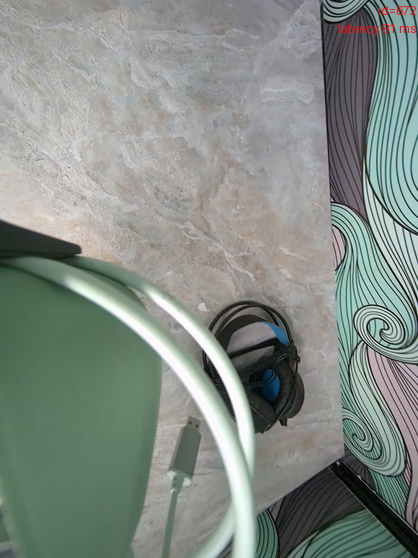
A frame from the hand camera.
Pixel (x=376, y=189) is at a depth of 44.2 cm.
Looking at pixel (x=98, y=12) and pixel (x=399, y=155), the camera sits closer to pixel (x=98, y=12).
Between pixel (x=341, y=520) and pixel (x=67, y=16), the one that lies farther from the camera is pixel (x=341, y=520).
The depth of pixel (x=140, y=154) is 33.5 cm.
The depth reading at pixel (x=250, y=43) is 36.0 cm.
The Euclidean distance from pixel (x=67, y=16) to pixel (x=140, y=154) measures 17.7 cm.
